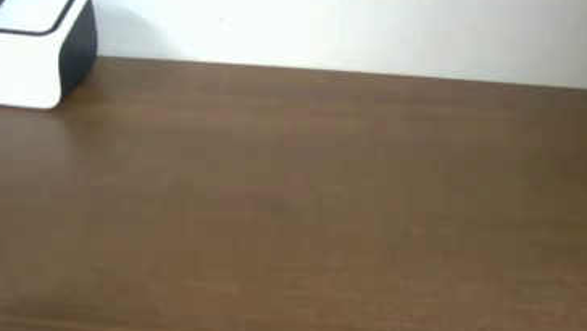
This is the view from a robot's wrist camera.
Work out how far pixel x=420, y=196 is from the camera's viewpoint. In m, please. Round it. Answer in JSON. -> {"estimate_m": 0.42}
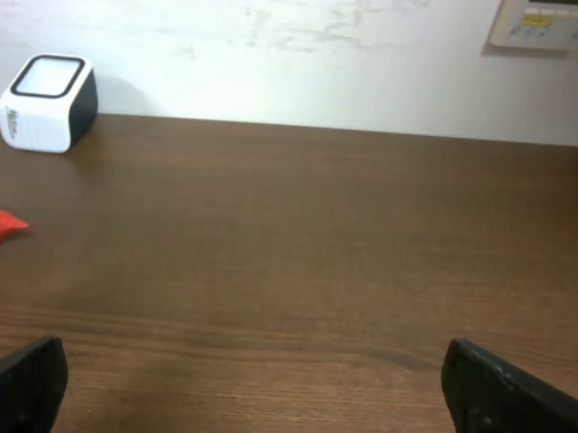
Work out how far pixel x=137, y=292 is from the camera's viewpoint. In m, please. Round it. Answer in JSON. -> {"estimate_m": 0.31}
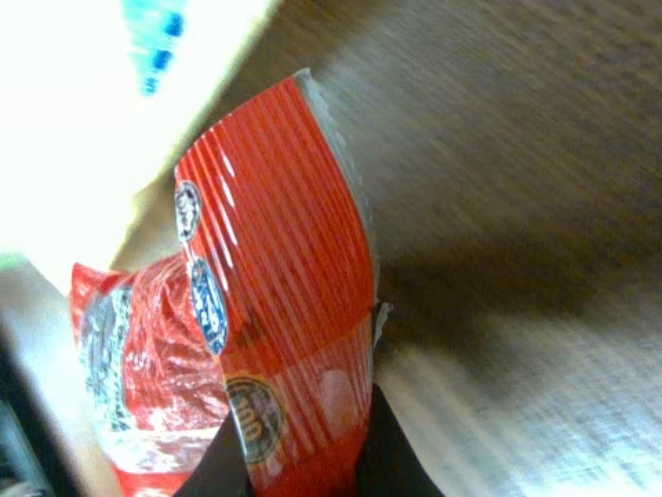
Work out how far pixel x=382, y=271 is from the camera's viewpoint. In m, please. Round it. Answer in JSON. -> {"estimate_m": 0.12}
